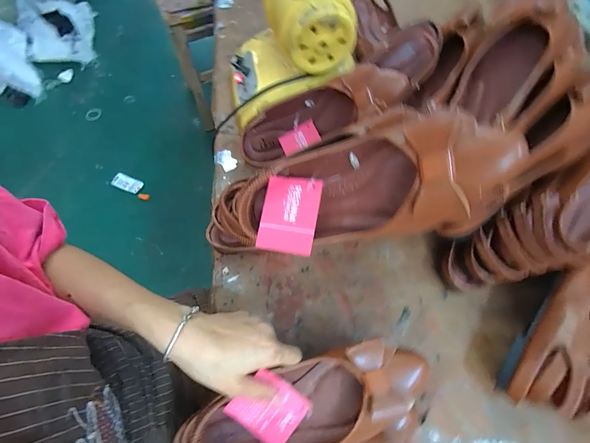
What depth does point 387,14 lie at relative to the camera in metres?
0.65

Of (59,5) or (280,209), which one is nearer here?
(280,209)

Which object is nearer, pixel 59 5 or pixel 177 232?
pixel 177 232

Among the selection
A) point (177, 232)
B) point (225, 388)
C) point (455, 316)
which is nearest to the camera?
point (225, 388)

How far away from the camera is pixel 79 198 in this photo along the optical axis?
1.27m

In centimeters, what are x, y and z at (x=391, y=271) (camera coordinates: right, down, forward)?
(13.3, 7.0, 44.4)

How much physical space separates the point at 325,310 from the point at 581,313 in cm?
27.6

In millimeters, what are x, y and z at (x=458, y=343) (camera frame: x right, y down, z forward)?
(208, 156, 409)

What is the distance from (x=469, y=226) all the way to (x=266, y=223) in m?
0.24

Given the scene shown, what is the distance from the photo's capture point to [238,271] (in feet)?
1.47

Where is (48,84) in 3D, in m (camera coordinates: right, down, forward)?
(-1.264, -0.701, 1.647)

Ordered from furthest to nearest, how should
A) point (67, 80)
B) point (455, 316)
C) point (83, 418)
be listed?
point (67, 80), point (455, 316), point (83, 418)

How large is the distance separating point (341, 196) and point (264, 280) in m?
0.19

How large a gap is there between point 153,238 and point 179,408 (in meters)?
0.93

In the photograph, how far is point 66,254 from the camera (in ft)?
1.10

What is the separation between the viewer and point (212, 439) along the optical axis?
1.105ft

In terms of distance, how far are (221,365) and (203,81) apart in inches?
48.60

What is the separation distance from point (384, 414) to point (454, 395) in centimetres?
14.0

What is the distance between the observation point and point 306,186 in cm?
31.5

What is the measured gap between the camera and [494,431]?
36.8 centimetres

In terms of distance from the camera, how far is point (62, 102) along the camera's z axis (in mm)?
1660

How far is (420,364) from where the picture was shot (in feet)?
1.07

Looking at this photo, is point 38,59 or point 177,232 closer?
point 177,232
